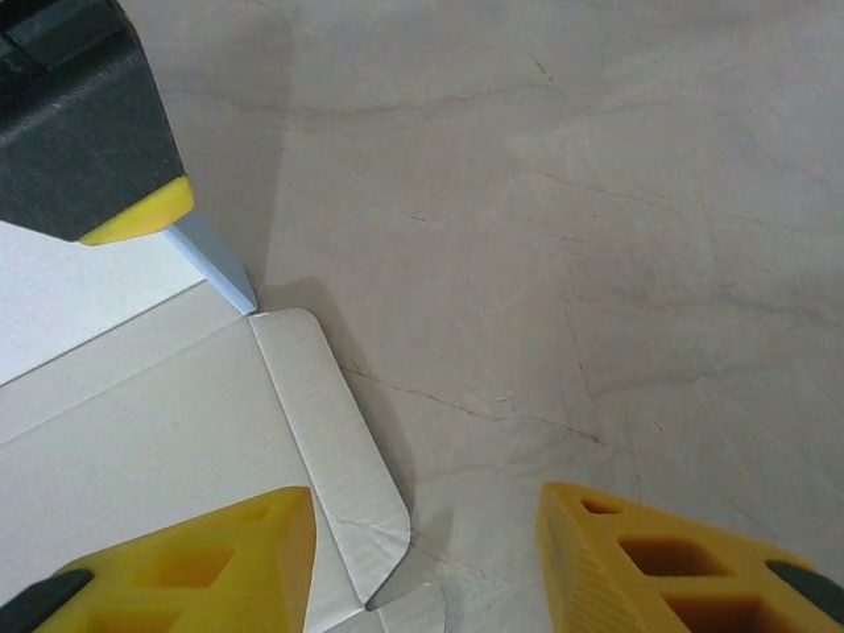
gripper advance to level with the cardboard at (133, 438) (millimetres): 104
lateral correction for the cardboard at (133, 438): left
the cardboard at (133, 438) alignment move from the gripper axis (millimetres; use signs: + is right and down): -121, 69
